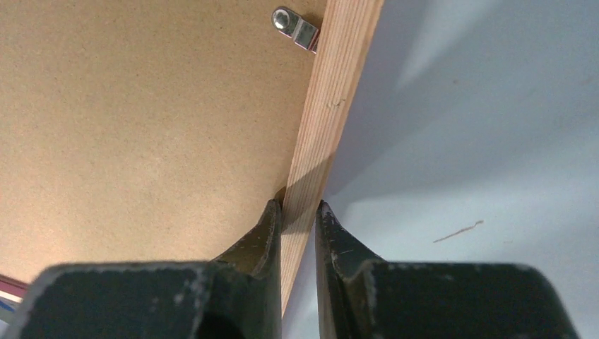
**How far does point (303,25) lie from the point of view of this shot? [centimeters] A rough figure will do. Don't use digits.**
Eleven centimetres.

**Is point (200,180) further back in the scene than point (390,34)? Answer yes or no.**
Yes.

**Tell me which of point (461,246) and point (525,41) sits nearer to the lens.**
Point (525,41).

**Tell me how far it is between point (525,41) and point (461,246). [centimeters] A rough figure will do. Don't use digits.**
Ten centimetres.

